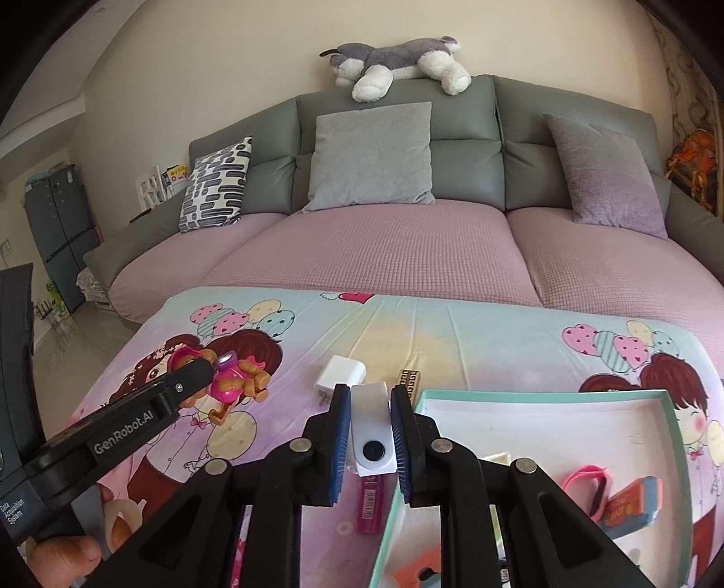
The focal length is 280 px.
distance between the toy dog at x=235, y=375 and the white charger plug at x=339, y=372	12.7 centimetres
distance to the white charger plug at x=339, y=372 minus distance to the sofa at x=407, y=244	-26.5 centimetres
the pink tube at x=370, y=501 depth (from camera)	19.0 centimetres
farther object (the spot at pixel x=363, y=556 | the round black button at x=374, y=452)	The spot at pixel x=363, y=556
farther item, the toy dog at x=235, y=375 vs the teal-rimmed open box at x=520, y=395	The teal-rimmed open box
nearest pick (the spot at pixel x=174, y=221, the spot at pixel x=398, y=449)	The spot at pixel x=398, y=449
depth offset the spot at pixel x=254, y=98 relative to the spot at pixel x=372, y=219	34.4 centimetres
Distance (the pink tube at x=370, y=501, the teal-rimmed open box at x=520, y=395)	15.9 centimetres
